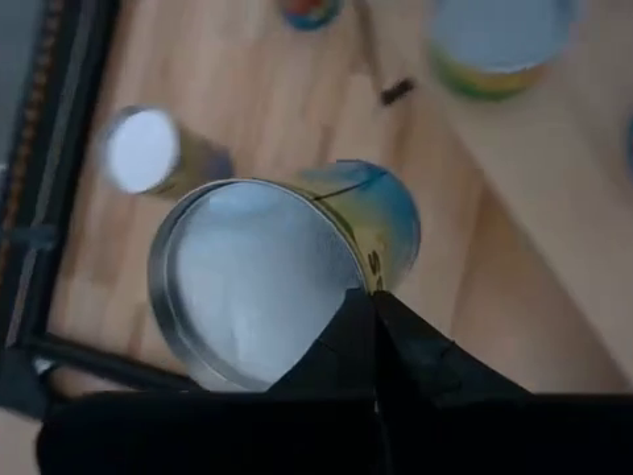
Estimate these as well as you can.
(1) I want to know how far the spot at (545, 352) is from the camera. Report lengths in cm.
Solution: 34.1 centimeters.
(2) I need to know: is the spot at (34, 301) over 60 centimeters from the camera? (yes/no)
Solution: No.
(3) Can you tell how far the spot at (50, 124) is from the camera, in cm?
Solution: 44.4 centimeters.
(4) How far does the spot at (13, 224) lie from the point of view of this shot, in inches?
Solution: 17.3 inches.
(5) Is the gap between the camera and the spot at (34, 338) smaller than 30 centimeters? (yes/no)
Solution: No.
